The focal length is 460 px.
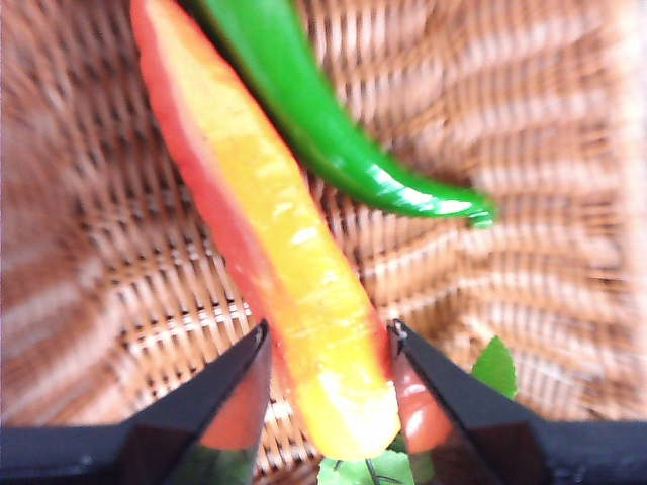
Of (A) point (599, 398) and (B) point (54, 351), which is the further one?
(A) point (599, 398)

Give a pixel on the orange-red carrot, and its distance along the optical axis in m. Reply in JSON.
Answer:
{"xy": [292, 304], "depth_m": 0.121}

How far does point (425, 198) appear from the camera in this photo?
0.15 metres

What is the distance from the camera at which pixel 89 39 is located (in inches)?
5.46

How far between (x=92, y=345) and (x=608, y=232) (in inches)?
6.34

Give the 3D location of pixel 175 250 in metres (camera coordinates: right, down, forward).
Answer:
(-0.053, 0.002, 0.157)

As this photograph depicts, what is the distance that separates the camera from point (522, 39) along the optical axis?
5.43 inches

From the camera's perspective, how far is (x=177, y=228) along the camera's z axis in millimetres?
156

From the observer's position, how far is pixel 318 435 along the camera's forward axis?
0.13 m

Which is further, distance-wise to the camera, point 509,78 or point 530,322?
point 530,322

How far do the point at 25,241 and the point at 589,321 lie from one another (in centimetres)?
17.4

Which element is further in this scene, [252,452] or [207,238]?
[207,238]

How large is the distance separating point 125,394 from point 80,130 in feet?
0.28

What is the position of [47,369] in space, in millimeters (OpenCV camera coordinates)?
(-77, 34, 125)

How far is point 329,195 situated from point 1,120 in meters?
0.10

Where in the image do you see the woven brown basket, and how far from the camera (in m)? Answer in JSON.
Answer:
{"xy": [91, 252], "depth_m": 0.148}

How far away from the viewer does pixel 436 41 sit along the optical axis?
0.16 m

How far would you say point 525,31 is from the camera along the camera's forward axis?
0.14 m

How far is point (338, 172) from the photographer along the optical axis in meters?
0.14
